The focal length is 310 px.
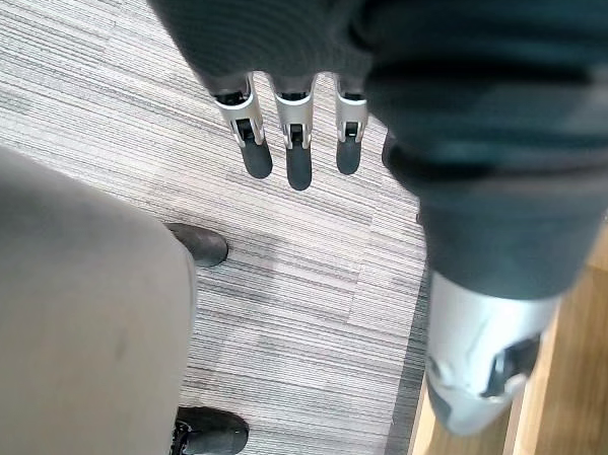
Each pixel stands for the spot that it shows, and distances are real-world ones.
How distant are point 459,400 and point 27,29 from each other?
0.739 metres

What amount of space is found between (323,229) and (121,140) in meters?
0.384

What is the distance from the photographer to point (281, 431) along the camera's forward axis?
55.5 centimetres

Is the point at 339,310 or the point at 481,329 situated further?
the point at 339,310

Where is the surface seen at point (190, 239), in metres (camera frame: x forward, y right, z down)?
(0.486, -0.178, 0.019)

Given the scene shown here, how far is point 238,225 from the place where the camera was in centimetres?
56.0

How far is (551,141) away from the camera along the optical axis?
43 millimetres

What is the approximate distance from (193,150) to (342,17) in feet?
1.792

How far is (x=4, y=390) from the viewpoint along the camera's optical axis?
0.115 meters

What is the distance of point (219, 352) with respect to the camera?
0.539 meters

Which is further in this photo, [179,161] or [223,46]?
[179,161]

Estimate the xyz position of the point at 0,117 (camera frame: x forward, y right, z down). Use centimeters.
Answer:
(48.0, -47.1, -17.2)

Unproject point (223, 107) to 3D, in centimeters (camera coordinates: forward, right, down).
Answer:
(12.6, -3.2, -4.9)

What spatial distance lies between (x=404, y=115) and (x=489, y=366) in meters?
0.056

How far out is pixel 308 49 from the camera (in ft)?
0.200

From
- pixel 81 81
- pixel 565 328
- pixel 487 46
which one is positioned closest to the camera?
pixel 487 46

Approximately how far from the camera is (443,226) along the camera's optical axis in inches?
2.24

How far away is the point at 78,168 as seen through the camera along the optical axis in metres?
0.502

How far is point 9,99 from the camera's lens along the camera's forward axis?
1.592 feet

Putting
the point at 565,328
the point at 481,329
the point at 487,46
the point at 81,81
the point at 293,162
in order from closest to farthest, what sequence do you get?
the point at 487,46, the point at 481,329, the point at 293,162, the point at 565,328, the point at 81,81

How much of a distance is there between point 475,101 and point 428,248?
0.031m

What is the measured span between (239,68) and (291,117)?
6.3 cm

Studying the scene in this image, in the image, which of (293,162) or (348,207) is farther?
(348,207)
